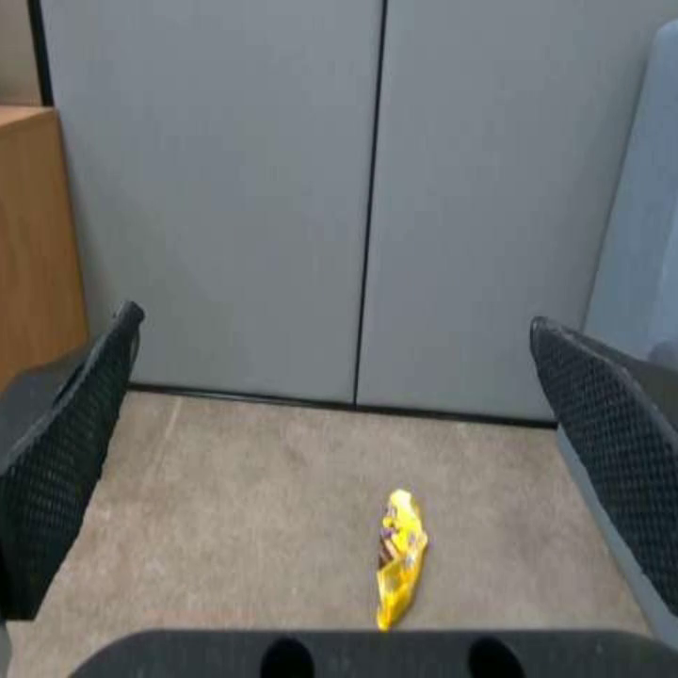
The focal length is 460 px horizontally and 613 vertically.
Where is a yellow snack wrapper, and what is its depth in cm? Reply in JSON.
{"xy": [403, 538], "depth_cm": 68.3}
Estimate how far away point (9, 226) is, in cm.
67.3
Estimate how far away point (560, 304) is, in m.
0.85
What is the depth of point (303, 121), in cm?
78.2
